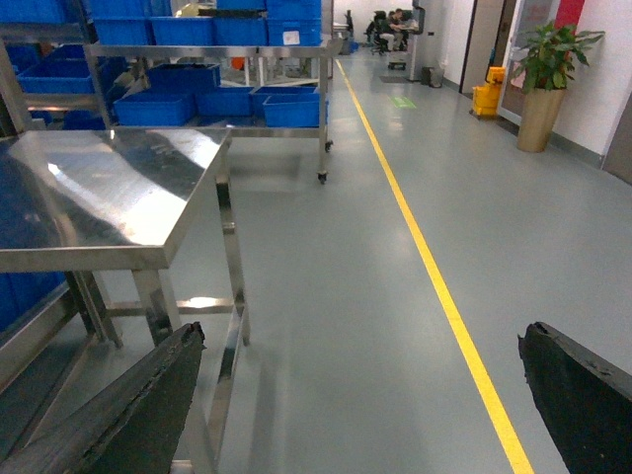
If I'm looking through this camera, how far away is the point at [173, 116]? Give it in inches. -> 102.5 inches, roughly.
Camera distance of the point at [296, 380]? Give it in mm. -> The point at [296, 380] sits about 1324 millimetres away.
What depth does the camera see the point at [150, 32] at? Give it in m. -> Estimated at 2.418 metres.
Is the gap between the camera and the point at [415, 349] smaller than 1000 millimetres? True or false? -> false
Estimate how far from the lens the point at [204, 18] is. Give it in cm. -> 238.6 centimetres, roughly.
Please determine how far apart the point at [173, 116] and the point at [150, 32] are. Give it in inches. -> It's about 19.6 inches.
